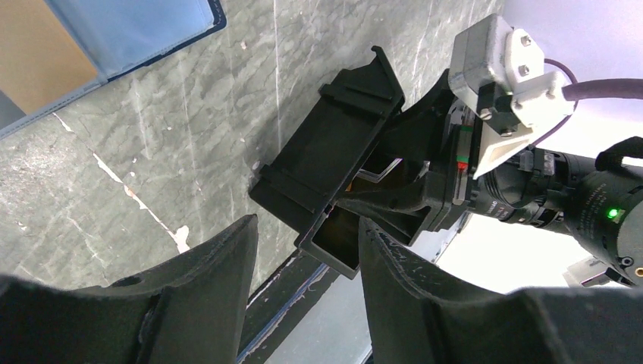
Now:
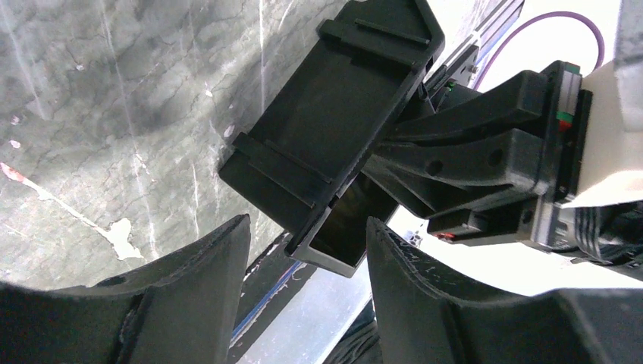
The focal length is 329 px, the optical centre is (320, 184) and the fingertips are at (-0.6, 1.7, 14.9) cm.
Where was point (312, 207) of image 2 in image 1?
[313, 213]
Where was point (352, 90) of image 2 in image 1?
[343, 132]
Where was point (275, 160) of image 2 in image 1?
[289, 183]
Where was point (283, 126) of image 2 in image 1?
[295, 159]
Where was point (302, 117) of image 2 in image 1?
[308, 153]
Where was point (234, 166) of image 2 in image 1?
[260, 189]
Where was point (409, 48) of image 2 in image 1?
[379, 103]
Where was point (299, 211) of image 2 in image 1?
[305, 217]
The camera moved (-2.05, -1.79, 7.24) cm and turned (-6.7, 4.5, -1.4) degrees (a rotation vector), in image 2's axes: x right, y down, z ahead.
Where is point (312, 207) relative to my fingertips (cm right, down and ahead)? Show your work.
Same point in image 1: (313, 213)
Lens distortion: small
With the camera's turn undone = (313, 213) rotated by (6.7, -4.5, 1.4) degrees = (287, 174)
Shift in y = 174 - 207 = -33 px
Pixels from centre = 174 - 184 = -10 px
Depth = (focal length * move down - pixels from centre * move ahead) / shift = (329 * (-1.79) - (-10) * 7.24) / (-33) = (-588.91 - (-72.4)) / (-33) = -516.51 / (-33) = 15.7 cm
Right of the camera = (x - centre x) * depth / focal length = (312 - 320) * 15.7 / 329 = -0.4 cm
Down from the camera = (y - centre y) * depth / focal length = (207 - 184) * 15.7 / 329 = 1.1 cm
From the fingertips = (right, down, depth) - fingertips = (-0.4, 1.1, 15.7) - (-0.6, 1.7, 14.9) = (0.2, -0.6, 0.8) cm
Would the fingertips close on that exact spot? maybe
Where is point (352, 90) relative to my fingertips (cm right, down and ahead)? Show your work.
Same point in image 1: (343, 132)
Lens distortion: small
With the camera's turn undone = (343, 132) rotated by (6.7, -4.5, 1.4) degrees = (319, 92)
Shift in x = 319 - 352 = -33 px
Pixels from centre = 319 - 320 = -1 px
Depth = (focal length * move right - pixels from centre * move ahead) / shift = (329 * (-2.05) - (-1) * 7.24) / (-33) = (-674.45 - (-7.24)) / (-33) = -667.21 / (-33) = 20.2 cm
Right of the camera = (x - centre x) * depth / focal length = (352 - 320) * 20.2 / 329 = 2.0 cm
Down from the camera = (y - centre y) * depth / focal length = (90 - 184) * 20.2 / 329 = -5.8 cm
From the fingertips = (right, down, depth) - fingertips = (2.0, -5.8, 20.2) - (-0.6, 1.7, 14.9) = (2.6, -7.5, 5.3) cm
Would the fingertips close on that exact spot? no
